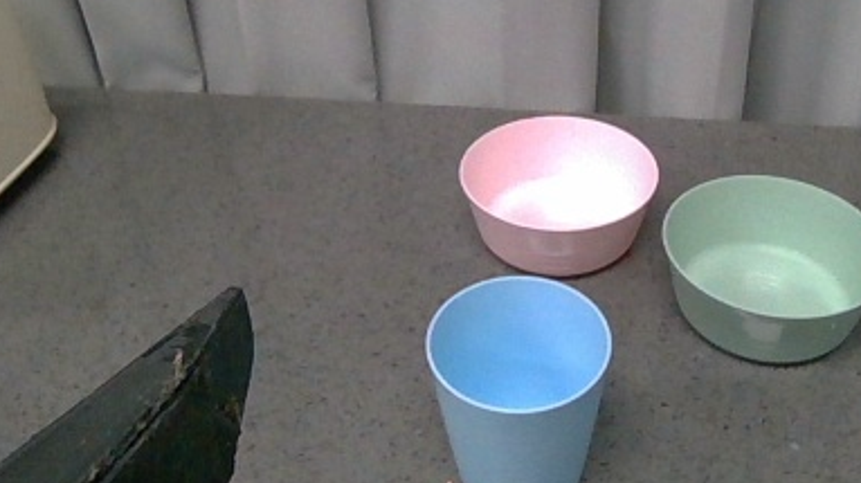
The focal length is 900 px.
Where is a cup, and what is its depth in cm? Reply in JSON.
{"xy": [518, 347], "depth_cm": 41.4}
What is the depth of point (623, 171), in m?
0.567
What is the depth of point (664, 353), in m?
0.470
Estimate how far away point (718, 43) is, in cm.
65.1
